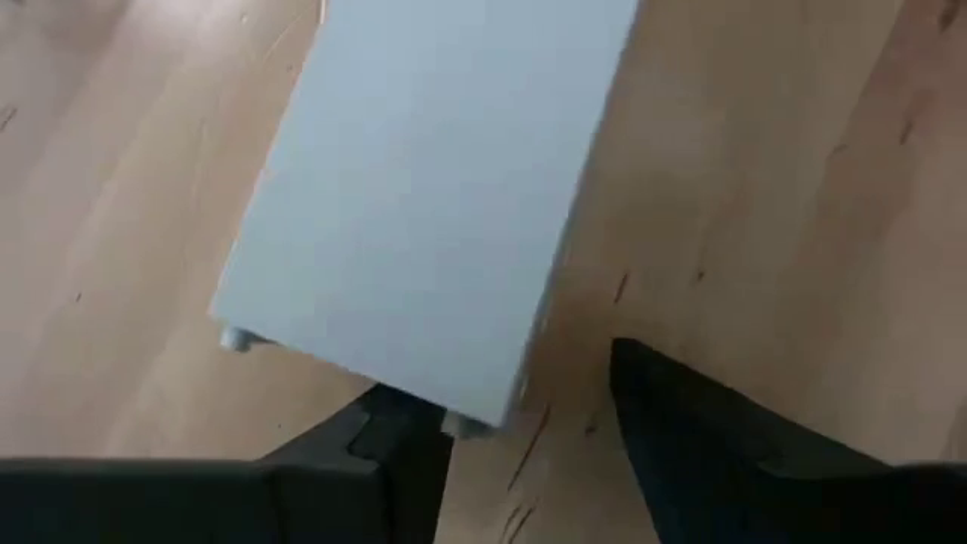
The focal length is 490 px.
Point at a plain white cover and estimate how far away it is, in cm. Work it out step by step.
Location: (387, 269)
Edges: (285, 119), (567, 213)
Span in the image = sqrt((567 - 285)^2 + (213 - 119)^2) = 297 px
True span ≈ 4.7 cm
Depth = focal length * true span / span in the image = 490 * 4.7 / 297 = 7.8 cm
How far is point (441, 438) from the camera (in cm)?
8.6
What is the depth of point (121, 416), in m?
0.127
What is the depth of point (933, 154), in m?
0.107
